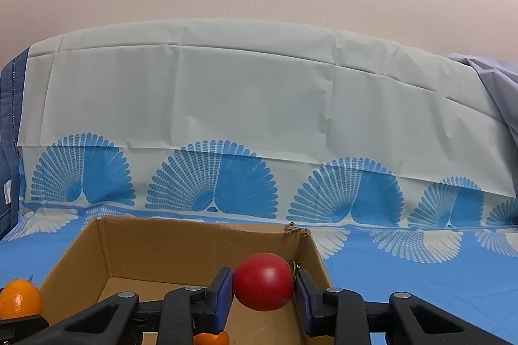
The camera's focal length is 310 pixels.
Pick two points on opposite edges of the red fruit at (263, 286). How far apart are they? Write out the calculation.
Physical size ≈ 2.6 cm
Endpoints: (263, 253), (263, 310)
Size in pixels = 310 - 253 = 57 px
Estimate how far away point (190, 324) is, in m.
0.076
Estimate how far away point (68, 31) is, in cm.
62.0
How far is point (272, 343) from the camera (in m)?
0.335
